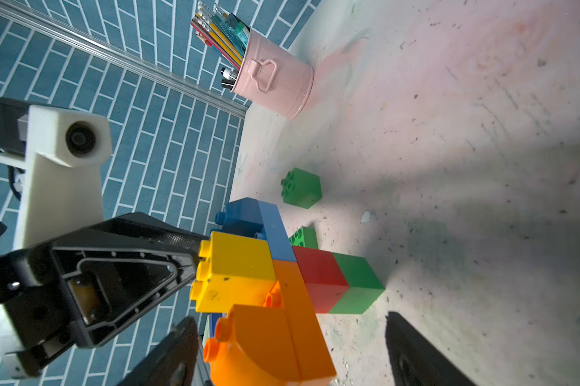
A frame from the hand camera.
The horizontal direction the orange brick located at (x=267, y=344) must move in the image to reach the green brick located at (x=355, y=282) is right.
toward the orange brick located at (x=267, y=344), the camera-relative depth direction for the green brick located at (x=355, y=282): closer
